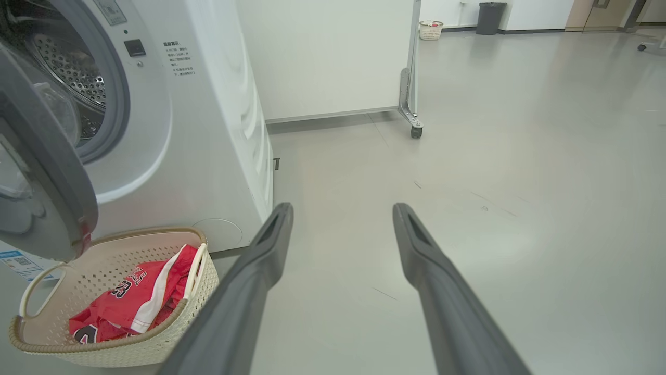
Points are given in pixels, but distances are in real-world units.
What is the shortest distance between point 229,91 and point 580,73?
6.898ft

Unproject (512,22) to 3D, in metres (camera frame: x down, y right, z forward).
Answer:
(-1.669, 1.857, 2.556)

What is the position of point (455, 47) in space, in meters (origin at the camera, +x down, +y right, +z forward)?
(-1.207, 1.076, 2.219)

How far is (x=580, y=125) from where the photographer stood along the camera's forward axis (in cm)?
100.5

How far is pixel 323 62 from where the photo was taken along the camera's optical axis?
0.946 meters

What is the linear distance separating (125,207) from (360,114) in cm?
97.2

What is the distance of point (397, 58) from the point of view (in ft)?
3.204

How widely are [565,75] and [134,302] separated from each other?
2.228m

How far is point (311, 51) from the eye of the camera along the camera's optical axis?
3.005 feet

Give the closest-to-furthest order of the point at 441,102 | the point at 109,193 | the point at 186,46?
the point at 186,46 < the point at 109,193 < the point at 441,102

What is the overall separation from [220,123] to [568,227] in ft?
2.668

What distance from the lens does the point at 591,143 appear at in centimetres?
89.7

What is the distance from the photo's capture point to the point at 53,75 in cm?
56.7

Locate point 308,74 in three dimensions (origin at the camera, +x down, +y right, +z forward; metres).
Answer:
(-0.417, -0.088, 0.964)

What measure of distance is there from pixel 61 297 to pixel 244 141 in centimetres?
42.4

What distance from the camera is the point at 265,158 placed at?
737 mm

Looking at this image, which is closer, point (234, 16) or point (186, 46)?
point (186, 46)

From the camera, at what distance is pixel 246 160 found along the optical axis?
502mm

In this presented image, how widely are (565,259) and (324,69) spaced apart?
0.907m

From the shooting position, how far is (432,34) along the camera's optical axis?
2545 millimetres

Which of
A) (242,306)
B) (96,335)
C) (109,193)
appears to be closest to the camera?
(242,306)

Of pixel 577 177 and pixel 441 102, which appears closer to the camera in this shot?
pixel 577 177

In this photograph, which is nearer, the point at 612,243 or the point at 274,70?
the point at 612,243
